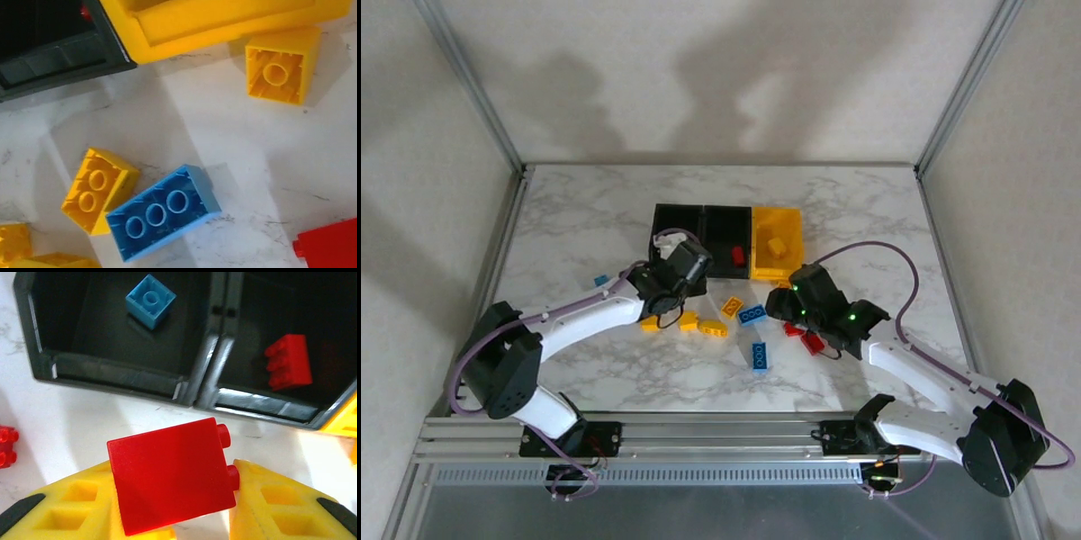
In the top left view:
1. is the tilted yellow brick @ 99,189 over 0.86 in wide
Yes
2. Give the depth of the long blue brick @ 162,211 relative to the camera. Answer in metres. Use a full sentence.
The range from the camera to the long blue brick @ 162,211 is 0.210 m.
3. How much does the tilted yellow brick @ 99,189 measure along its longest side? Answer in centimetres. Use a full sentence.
Physically, the tilted yellow brick @ 99,189 is about 5.1 cm in length.
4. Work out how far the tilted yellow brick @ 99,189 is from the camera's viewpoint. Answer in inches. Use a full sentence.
Relative to the camera, the tilted yellow brick @ 99,189 sits at a depth of 8.7 in.
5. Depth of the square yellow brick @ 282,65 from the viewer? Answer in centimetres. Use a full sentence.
The square yellow brick @ 282,65 lies at roughly 17.8 cm from the camera.
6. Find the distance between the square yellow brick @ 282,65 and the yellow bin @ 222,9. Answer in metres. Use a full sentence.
The distance from the square yellow brick @ 282,65 to the yellow bin @ 222,9 is 0.041 m.
